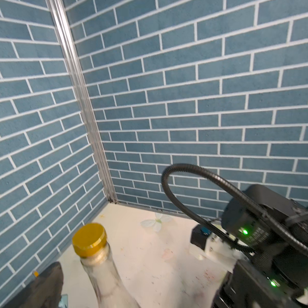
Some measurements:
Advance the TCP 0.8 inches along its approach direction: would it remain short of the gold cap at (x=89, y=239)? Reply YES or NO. YES
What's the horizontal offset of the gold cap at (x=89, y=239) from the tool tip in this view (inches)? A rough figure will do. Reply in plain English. My estimate is 2 inches left.
